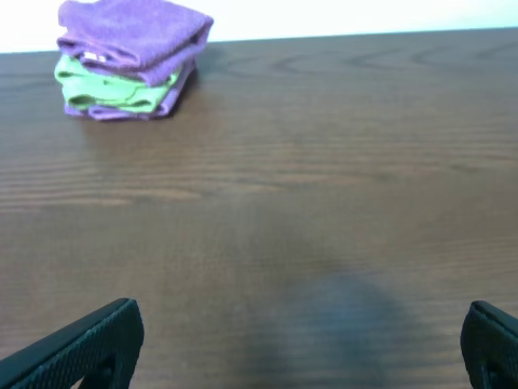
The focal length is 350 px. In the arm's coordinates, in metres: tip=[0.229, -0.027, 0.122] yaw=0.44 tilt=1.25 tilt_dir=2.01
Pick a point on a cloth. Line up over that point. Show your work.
Cloth: at (132, 38)
Spot straight below the gripper: below the image
Gap right in the image ~ -0.183 m
Gap up in the image ~ 0.339 m
Image right, in the arm's axes = (cos(yaw), sin(yaw)) = (cos(0.44), sin(0.44)) = (0.905, 0.426)
Image up, in the arm's axes = (-sin(yaw), cos(yaw)) = (-0.426, 0.905)
Move = gap right * image right + gap up * image up = -0.183 * (0.905, 0.426) + 0.339 * (-0.426, 0.905) = (-0.310, 0.229) m
Target = tip + move = (0.229, -0.027) + (-0.310, 0.229) = (-0.081, 0.202) m
Length of the move = sqrt((-0.310)**2 + 0.229**2) = 0.385 m
Lined up before the move (within 0.02 m)? 0.385 >= 0.02, so no
